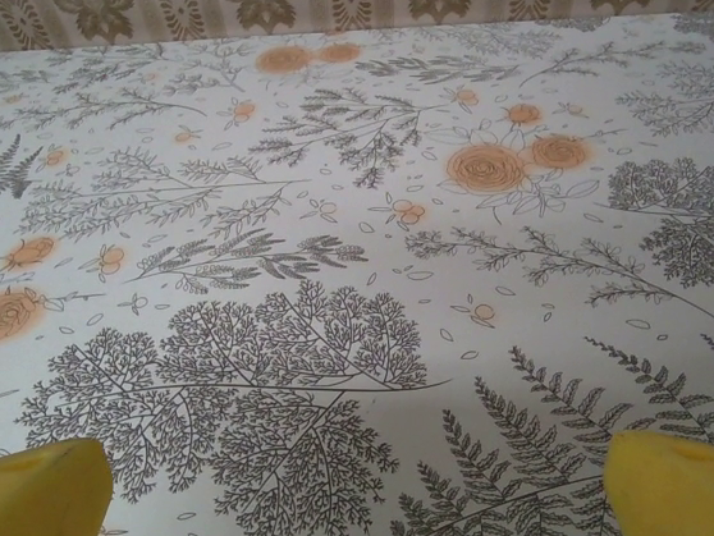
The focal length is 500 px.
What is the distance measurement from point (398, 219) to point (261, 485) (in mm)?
134

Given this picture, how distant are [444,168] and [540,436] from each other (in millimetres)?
147

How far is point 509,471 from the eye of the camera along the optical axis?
0.534 ft

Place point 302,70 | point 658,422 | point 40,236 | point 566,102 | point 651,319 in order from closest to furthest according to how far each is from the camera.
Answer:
point 658,422 < point 651,319 < point 40,236 < point 566,102 < point 302,70

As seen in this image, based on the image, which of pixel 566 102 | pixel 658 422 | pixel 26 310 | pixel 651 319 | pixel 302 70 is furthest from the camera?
pixel 302 70

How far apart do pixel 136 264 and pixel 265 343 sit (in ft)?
0.271

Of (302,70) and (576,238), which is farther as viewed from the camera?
(302,70)

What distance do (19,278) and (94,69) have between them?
20.8 centimetres

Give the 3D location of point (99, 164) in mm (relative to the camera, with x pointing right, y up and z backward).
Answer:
(-152, 61, -291)

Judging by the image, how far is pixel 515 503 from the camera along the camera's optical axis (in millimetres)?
156

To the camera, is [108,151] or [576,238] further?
[108,151]

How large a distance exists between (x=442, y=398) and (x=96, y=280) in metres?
0.165

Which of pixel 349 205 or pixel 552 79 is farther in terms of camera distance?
pixel 552 79

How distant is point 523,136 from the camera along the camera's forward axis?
278mm

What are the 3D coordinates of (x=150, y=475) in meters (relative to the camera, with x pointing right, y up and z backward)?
(-0.071, -0.071, -0.170)

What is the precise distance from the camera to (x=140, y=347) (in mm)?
205

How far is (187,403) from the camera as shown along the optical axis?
0.187m

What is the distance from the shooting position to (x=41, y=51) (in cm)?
39.8

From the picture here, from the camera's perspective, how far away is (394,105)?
308 millimetres

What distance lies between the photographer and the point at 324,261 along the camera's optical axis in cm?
22.8

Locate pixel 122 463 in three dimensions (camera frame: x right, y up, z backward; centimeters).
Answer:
(-8.2, -6.9, -17.3)

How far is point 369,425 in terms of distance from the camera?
0.578ft

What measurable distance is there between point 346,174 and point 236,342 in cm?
11.2
